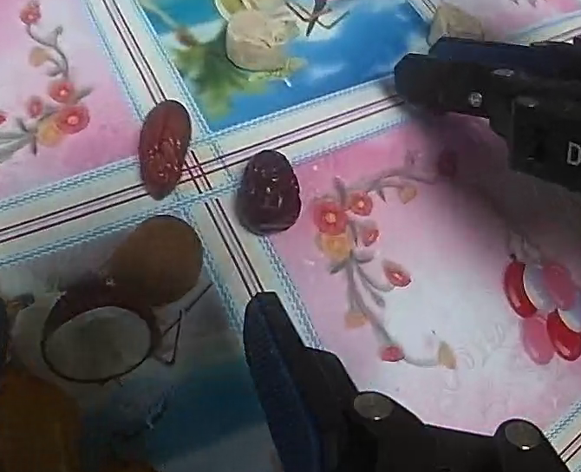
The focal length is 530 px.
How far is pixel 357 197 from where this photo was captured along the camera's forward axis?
0.18 metres

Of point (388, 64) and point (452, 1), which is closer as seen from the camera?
point (388, 64)

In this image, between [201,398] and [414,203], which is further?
[414,203]

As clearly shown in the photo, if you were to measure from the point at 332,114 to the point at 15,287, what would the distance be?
12.6cm

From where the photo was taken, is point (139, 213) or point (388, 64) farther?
point (388, 64)

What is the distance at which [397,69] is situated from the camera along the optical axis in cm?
19.2

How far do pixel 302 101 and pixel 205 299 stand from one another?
0.277 feet

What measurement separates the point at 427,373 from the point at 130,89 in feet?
0.46

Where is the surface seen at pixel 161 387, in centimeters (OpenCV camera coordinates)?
(-3.4, 4.3, 14.3)

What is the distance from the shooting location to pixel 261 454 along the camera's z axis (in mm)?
142

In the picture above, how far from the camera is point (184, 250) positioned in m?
0.14

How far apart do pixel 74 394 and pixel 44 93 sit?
0.11 m

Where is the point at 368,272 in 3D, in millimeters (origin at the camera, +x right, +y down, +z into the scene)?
(26, 12, 173)

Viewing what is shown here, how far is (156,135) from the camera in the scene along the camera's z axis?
0.16m

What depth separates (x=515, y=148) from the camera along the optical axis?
0.14 metres

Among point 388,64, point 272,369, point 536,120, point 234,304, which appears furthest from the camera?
point 388,64

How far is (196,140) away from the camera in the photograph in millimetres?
179

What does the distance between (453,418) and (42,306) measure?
132 millimetres

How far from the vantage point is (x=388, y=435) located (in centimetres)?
8.0

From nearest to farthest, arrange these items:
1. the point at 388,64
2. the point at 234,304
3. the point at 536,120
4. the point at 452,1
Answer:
1. the point at 536,120
2. the point at 234,304
3. the point at 388,64
4. the point at 452,1

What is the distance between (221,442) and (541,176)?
11.0 cm

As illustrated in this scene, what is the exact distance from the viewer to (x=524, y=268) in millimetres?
189

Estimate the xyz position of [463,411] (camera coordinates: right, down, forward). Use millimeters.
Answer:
(58, 56, 161)
